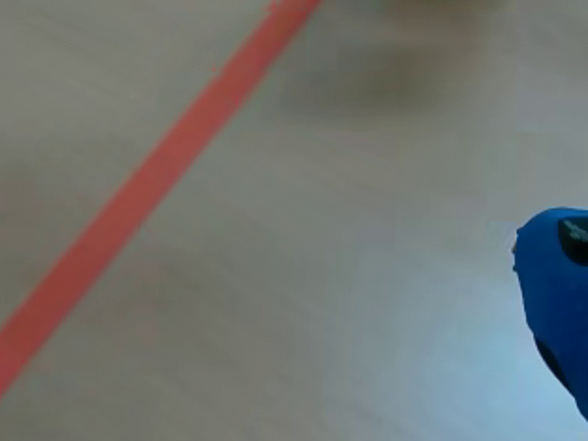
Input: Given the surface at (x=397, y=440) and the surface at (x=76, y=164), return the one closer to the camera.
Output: The surface at (x=397, y=440)
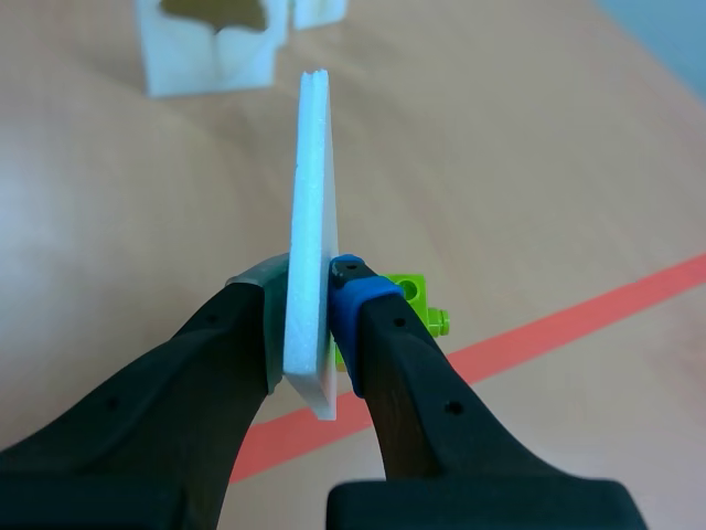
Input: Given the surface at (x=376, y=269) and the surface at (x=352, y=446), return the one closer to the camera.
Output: The surface at (x=352, y=446)
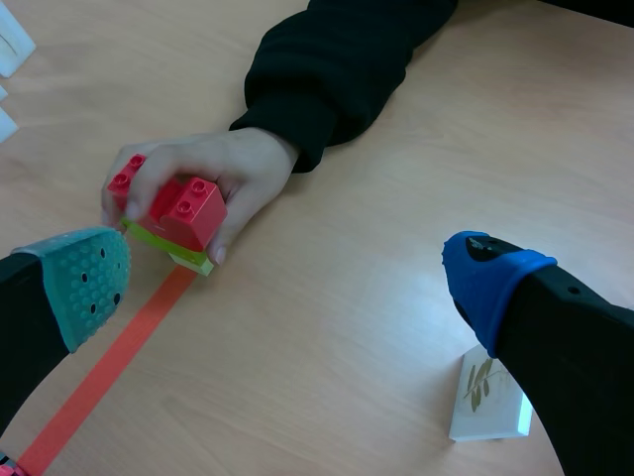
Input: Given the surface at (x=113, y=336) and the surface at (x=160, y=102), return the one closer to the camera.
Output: The surface at (x=113, y=336)
